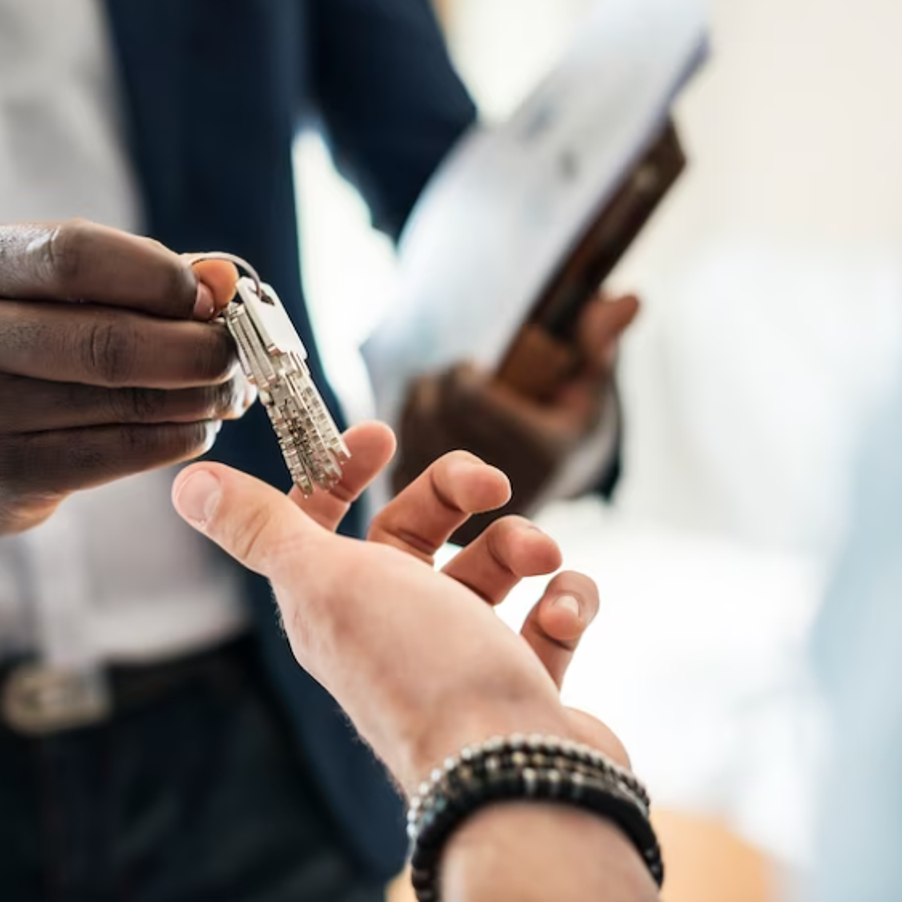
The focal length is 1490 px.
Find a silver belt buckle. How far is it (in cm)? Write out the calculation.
Position in the image: (55, 699)
Edge pixels: (0, 704), (112, 699)
Apparent span = sqrt((112 - 0)^2 + (704 - 699)^2) = 112 px
True span: about 5.1 cm
Distance = focal length * true span / apparent span = 1490 * 5.1 / 112 = 67.8 cm
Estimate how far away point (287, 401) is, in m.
0.410
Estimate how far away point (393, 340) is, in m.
0.596
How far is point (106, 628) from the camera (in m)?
0.678
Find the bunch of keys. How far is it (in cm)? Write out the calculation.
Position in the image: (284, 382)
Edge pixels: (229, 253), (326, 487)
Apparent span = sqrt((326 - 229)^2 + (487 - 253)^2) = 253 px
True span: about 7.0 cm
Distance = focal length * true span / apparent span = 1490 * 7.0 / 253 = 41.2 cm
